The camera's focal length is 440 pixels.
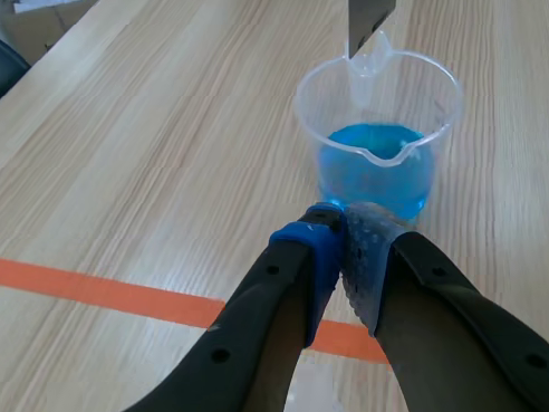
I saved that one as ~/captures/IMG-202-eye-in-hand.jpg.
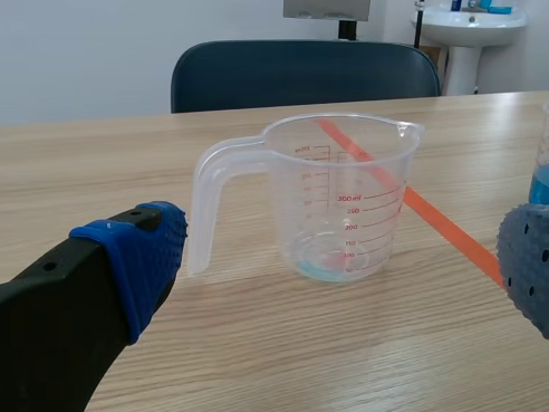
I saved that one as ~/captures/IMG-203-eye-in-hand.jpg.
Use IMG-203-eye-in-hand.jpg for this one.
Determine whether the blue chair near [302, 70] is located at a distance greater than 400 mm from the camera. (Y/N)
Y
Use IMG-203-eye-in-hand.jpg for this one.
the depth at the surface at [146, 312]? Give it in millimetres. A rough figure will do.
Its depth is about 104 mm.
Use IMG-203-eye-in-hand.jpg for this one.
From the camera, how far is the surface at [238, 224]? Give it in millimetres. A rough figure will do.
That's 344 mm.
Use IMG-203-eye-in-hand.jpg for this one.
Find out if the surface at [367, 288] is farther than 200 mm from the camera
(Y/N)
Y
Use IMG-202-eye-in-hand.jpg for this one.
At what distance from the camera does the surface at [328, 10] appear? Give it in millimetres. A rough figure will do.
498 mm from the camera.
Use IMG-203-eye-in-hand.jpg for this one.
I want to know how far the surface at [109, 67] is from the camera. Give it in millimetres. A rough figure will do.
It's 1459 mm away.
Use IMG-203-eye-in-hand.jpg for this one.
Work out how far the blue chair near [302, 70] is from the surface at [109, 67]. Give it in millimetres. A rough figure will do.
I'd say 974 mm.
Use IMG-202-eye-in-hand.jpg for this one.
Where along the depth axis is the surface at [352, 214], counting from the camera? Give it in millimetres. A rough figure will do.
Looks like 113 mm.
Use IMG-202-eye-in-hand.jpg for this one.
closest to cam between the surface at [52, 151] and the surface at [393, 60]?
the surface at [393, 60]
